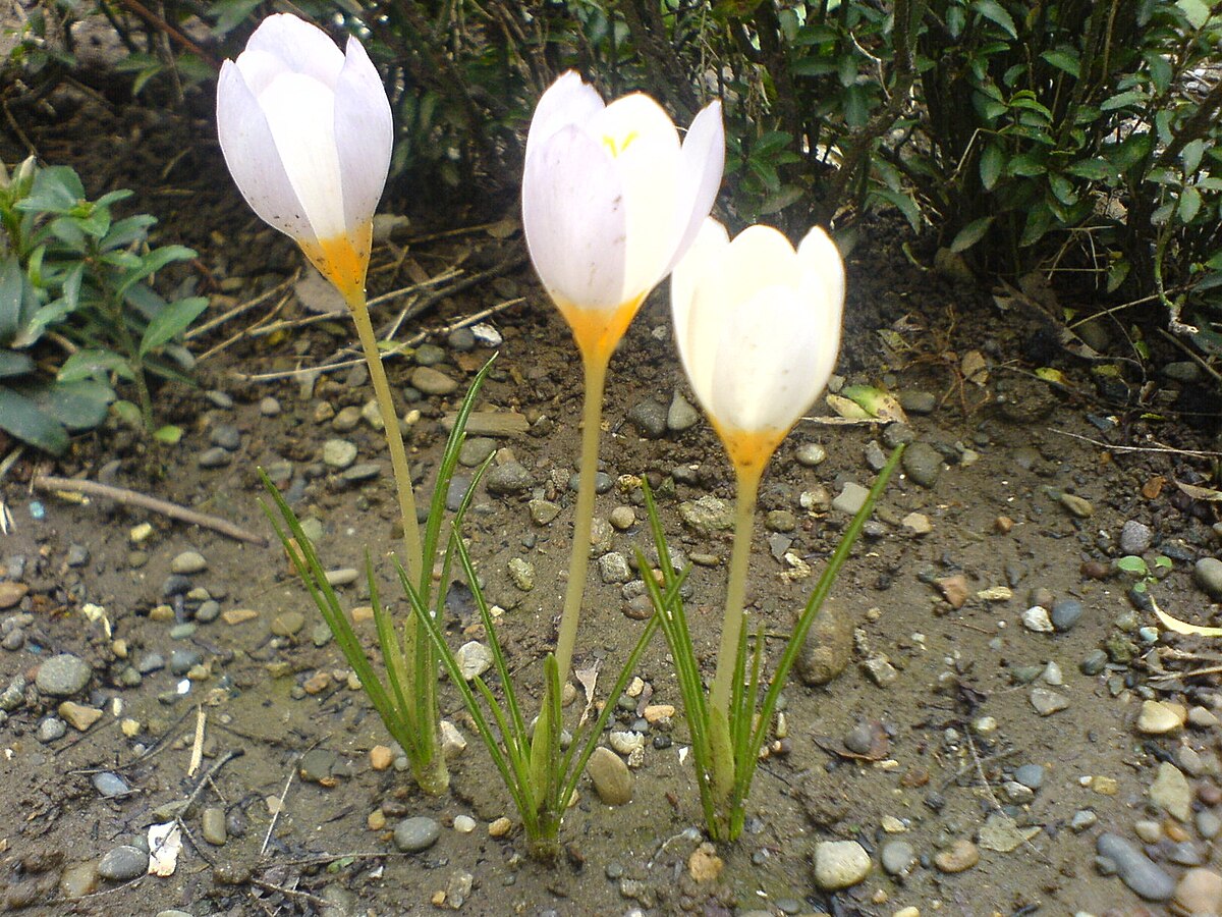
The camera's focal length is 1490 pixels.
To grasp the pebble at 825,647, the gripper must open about 11 millimetres.
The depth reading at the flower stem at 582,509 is 263 millimetres.
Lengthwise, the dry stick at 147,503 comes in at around 63 millimetres.
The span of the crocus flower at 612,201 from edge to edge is 29 millimetres.
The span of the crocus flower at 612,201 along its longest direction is 41 millimetres.
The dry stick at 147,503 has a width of 3 millimetres.
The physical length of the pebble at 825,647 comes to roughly 18 millimetres.
